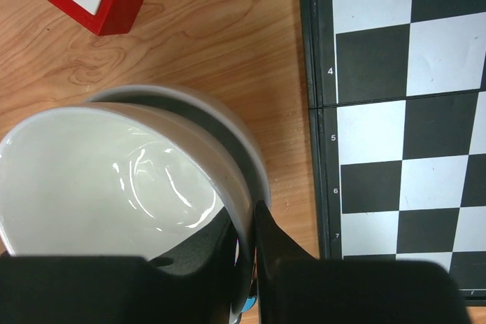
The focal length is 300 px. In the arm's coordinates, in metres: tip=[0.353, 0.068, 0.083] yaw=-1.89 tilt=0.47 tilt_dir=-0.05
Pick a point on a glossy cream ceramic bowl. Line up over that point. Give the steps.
Glossy cream ceramic bowl: pixel (114, 176)
Spot straight below the gripper: (262, 157)
Offset right in the picture: about -0.073 m
Offset up in the picture: about 0.008 m (as if seen from straight overhead; perspective puts the point's pixel below the landing spot)
Picture right, in the arm's axes = (cos(yaw), sin(yaw)) = (cos(-1.89), sin(-1.89)) = (-0.314, -0.949)
Picture up, in the arm's axes = (-sin(yaw), cos(yaw)) = (0.949, -0.314)
Move = offset right * picture right + offset up * picture up = -0.073 * (-0.314, -0.949) + 0.008 * (0.949, -0.314) = (0.031, 0.067) m
New position = tip + move = (0.353, 0.068) + (0.031, 0.067) = (0.384, 0.135) m
Length of the move = sqrt(0.031^2 + 0.067^2) = 0.074 m
Already lined up (within 0.02 m)? 0.074 >= 0.02, so no
